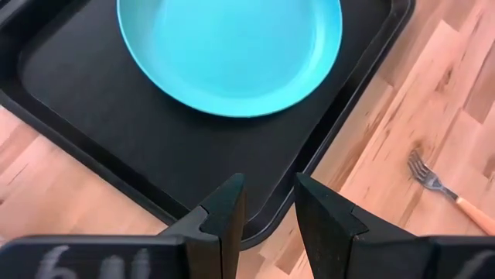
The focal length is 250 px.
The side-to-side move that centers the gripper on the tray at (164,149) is 4.1 in left.
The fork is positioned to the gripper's right.
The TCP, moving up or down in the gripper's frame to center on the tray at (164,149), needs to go 1.9 in down.
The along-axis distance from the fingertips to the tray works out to 6.4 in.
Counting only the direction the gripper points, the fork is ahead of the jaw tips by 7.9 in.
